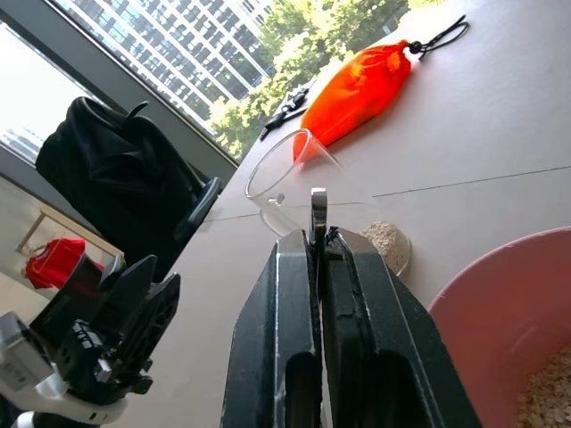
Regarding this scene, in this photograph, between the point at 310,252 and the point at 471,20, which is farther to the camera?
the point at 471,20

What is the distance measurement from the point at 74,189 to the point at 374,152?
0.86 meters

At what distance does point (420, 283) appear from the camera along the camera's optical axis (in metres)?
0.26

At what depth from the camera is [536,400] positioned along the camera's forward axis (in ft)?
0.53

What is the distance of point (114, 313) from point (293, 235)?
0.693 feet

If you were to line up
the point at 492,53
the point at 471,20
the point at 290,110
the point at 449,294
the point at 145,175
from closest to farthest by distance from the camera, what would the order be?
1. the point at 449,294
2. the point at 492,53
3. the point at 471,20
4. the point at 290,110
5. the point at 145,175

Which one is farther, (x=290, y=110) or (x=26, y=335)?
(x=290, y=110)

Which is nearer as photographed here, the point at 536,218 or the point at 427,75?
the point at 536,218

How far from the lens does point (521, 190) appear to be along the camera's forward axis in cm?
24.1

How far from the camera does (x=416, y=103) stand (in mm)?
427

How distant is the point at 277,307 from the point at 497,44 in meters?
0.44

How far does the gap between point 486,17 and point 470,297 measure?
419mm

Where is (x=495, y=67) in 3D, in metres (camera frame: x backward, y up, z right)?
(-0.351, 0.150, 0.212)

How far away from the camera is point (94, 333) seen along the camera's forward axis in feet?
0.82

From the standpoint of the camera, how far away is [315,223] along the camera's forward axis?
84mm

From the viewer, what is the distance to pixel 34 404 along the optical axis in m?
0.23

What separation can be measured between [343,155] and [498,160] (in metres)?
0.23

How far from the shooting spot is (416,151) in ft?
1.18

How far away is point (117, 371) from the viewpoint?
0.806ft

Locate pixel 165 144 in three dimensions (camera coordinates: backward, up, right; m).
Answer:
(-0.993, 0.203, -0.324)

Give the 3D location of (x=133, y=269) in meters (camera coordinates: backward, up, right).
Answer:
(-0.256, -0.037, -0.107)

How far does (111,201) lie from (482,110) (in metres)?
0.91

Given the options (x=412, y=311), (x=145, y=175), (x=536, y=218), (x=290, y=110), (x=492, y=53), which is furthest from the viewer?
(x=145, y=175)
